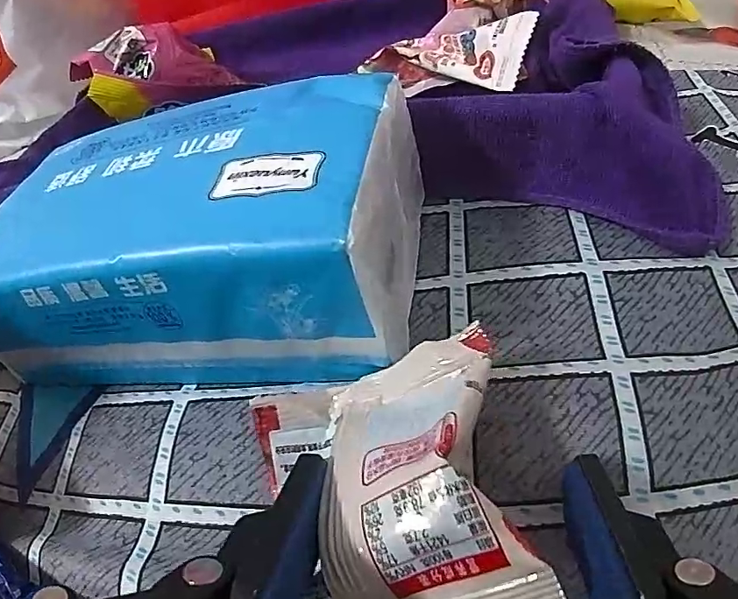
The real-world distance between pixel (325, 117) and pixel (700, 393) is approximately 124 mm.
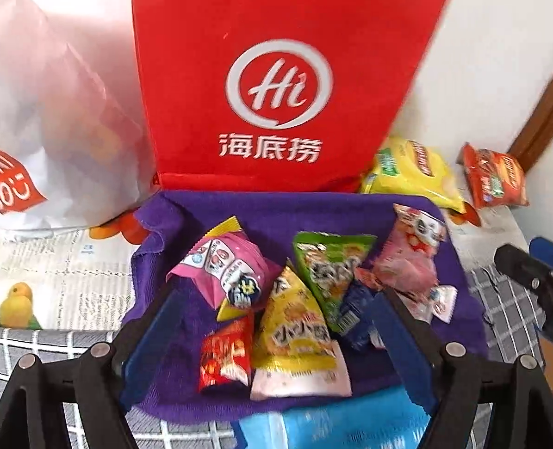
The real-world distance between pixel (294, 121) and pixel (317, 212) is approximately 115 mm.
